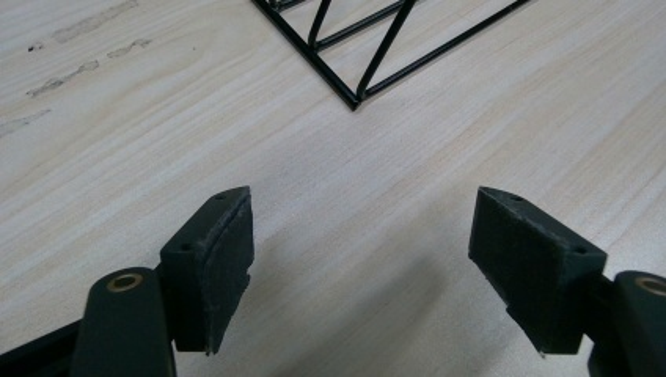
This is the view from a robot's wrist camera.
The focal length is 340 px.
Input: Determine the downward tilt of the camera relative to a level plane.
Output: around 68 deg
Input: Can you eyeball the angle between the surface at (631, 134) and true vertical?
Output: around 90 deg
